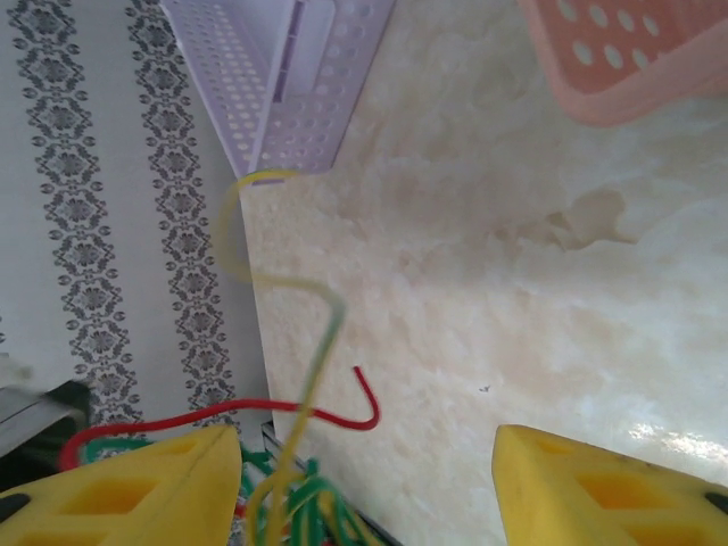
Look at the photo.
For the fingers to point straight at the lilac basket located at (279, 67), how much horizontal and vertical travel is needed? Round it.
5cm to the left, 7cm up.
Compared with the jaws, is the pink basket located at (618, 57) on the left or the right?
Right.
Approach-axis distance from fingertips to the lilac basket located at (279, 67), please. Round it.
24cm.
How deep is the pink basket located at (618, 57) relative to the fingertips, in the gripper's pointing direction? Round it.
9cm.
